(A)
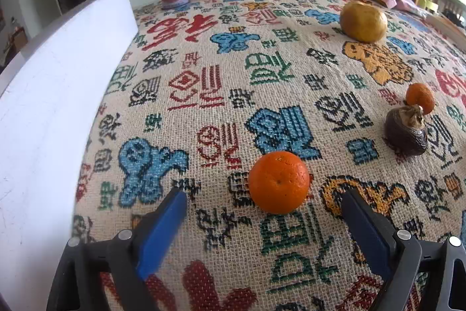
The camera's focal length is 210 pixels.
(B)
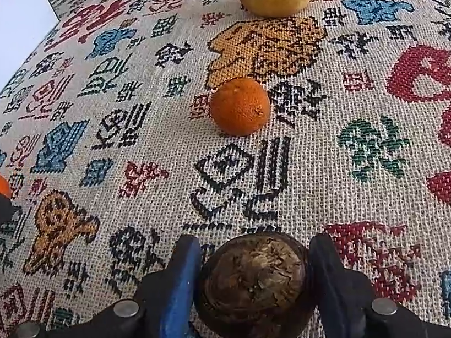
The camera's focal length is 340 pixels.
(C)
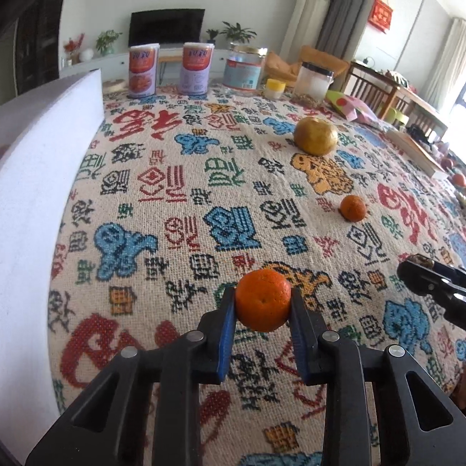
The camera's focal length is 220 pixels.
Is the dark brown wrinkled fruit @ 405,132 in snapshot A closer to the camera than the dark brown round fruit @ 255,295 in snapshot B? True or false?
False

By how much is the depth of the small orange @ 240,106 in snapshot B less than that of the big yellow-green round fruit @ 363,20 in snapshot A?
3.5 cm

